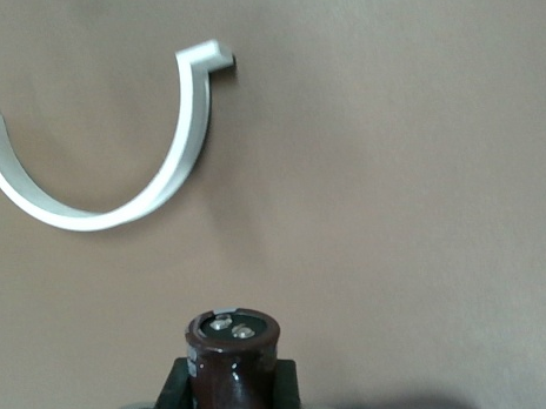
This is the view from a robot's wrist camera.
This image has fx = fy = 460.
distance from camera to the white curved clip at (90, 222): 28.3 centimetres.
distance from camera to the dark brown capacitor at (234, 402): 12.9 centimetres.
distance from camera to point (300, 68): 26.8 centimetres.
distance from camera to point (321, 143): 26.9 centimetres.
